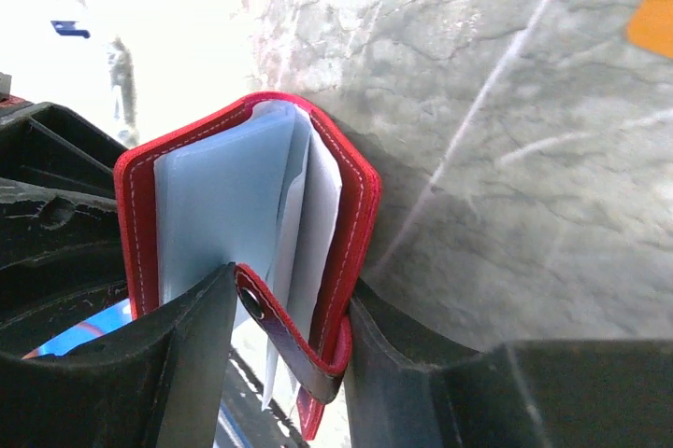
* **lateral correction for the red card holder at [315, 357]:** right
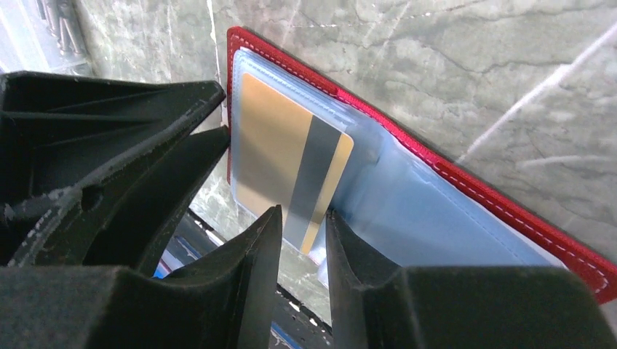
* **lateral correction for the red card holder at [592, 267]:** right
